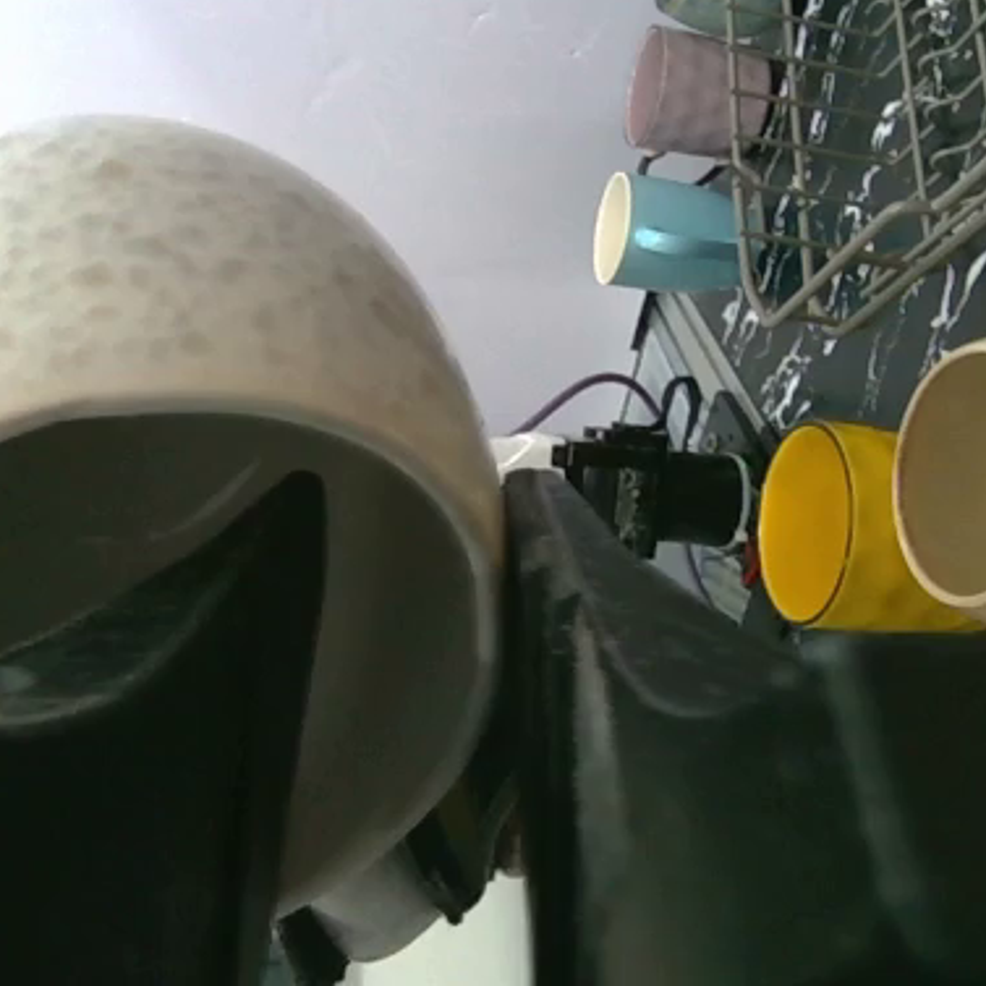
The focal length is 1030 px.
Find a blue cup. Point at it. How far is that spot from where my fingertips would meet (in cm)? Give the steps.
Where the fingertips would meet: pixel (414, 484), depth ≈ 14.9 cm
Blue cup: pixel (663, 228), depth ≈ 69.2 cm
Ahead = object depth - fingertip depth = 69.2 - 14.9 = 54.3 cm
Right of the fingertips ≈ 13.8 cm
Down from the fingertips ≈ -11.0 cm
Distance = sqrt(ahead^2 + right^2 + down^2) = sqrt(54.3^2 + 13.8^2 + (-11.0)^2) = 57.1 cm
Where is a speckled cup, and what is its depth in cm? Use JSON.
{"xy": [45, 364], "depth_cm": 9.5}
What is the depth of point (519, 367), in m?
0.985
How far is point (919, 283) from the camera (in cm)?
52.6
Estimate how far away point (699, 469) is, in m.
0.667
